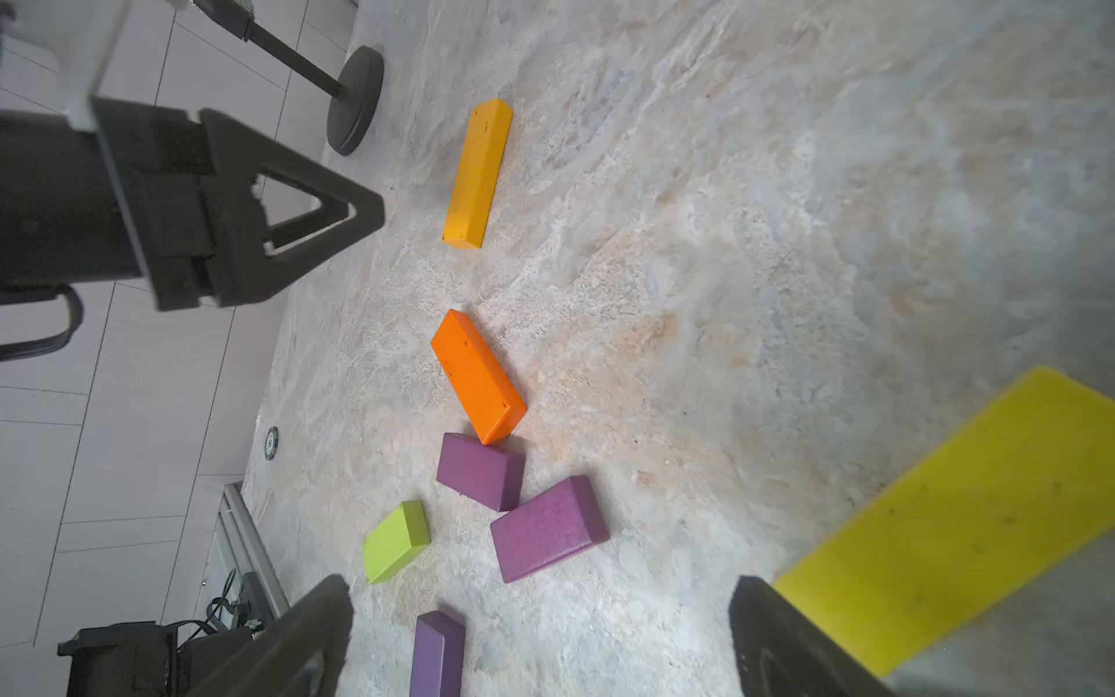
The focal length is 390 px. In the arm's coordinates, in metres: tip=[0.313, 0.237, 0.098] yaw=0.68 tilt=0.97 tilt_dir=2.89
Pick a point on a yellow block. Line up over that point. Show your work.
Yellow block: at (953, 520)
Going straight down, the gripper lands at: (682, 549)
Gap right in the image ≈ 0.079 m
Gap up in the image ≈ 0.016 m
Image right, in the arm's axes = (cos(yaw), sin(yaw)) = (cos(0.68), sin(0.68)) = (0.778, 0.629)
Image up, in the arm's axes = (-sin(yaw), cos(yaw)) = (-0.629, 0.778)
Move = gap right × image right + gap up × image up = 0.079 × (0.778, 0.629) + 0.016 × (-0.629, 0.778) = (0.051, 0.062) m
Target = tip + move = (0.313, 0.237) + (0.051, 0.062) = (0.364, 0.299) m
Length of the move = √(0.051² + 0.062²) = 0.080 m
Lined up to begin with (within 0.02 m)? 0.080 ≥ 0.02, so no
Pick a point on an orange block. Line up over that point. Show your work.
Orange block: at (478, 376)
Going straight down, the gripper lands at: (682, 549)
Gap right in the image ≈ -0.109 m
Gap up in the image ≈ 0.079 m
Image right, in the arm's axes = (cos(yaw), sin(yaw)) = (cos(0.68), sin(0.68)) = (0.778, 0.629)
Image up, in the arm's axes = (-sin(yaw), cos(yaw)) = (-0.629, 0.778)
Move = gap right × image right + gap up × image up = -0.109 × (0.778, 0.629) + 0.079 × (-0.629, 0.778) = (-0.134, -0.007) m
Target = tip + move = (0.313, 0.237) + (-0.134, -0.007) = (0.179, 0.230) m
Length of the move = √((-0.134)² + (-0.007)²) = 0.134 m
Lined up to begin with (within 0.02 m)? 0.134 ≥ 0.02, so no
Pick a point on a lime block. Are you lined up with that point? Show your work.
Lime block: at (395, 542)
Going straight down, the gripper lands at: (682, 549)
Gap right in the image ≈ -0.195 m
Gap up in the image ≈ -0.014 m
Image right, in the arm's axes = (cos(yaw), sin(yaw)) = (cos(0.68), sin(0.68)) = (0.778, 0.629)
Image up, in the arm's axes = (-sin(yaw), cos(yaw)) = (-0.629, 0.778)
Move = gap right × image right + gap up × image up = -0.195 × (0.778, 0.629) + (-0.014) × (-0.629, 0.778) = (-0.143, -0.134) m
Target = tip + move = (0.313, 0.237) + (-0.143, -0.134) = (0.170, 0.103) m
Length of the move = √((-0.143)² + (-0.134)²) = 0.196 m
Lined up (within 0.02 m)? 0.196 ≥ 0.02, so no
